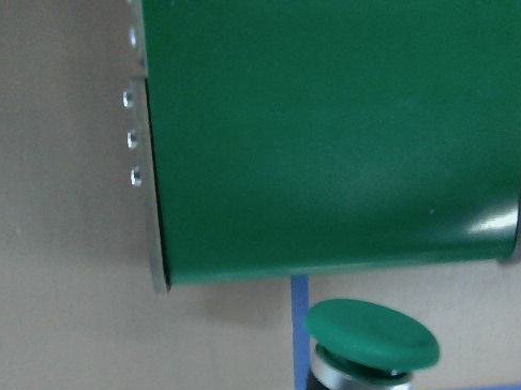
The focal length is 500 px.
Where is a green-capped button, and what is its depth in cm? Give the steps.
Position in the image: (369, 334)
Endpoints: (308, 314), (438, 357)
Size in pixels = sqrt((438 - 308)^2 + (357 - 314)^2) = 137 px
True size: about 4.4 cm
Depth = focal length * true size / size in pixels = 500 * 4.4 / 137 = 16.1 cm
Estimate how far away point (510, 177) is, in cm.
20.6
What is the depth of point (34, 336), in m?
0.261
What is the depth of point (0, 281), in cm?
25.2
